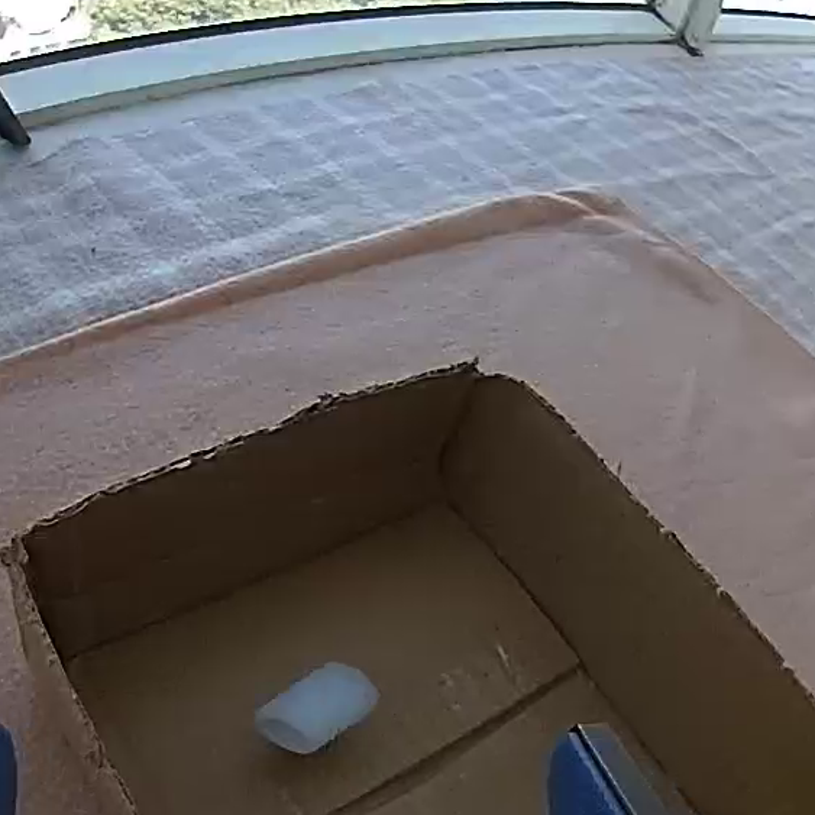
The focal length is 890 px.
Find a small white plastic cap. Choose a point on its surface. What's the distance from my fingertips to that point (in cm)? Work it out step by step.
Where the fingertips would meet: at (282, 720), depth ≈ 13.1 cm
Small white plastic cap: at (330, 699), depth ≈ 25.1 cm
Forward = object depth − fingertip depth = 25.1 − 13.1 = 12.0 cm
Right of the fingertips ≈ 1.4 cm
Down from the fingertips ≈ 2.6 cm
Total distance = √(forward² + right² + down²) = √(12.0² + 1.4² + 2.6²) = 12.4 cm
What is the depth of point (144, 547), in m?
0.25
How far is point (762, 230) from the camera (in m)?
0.54
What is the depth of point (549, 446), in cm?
27.4
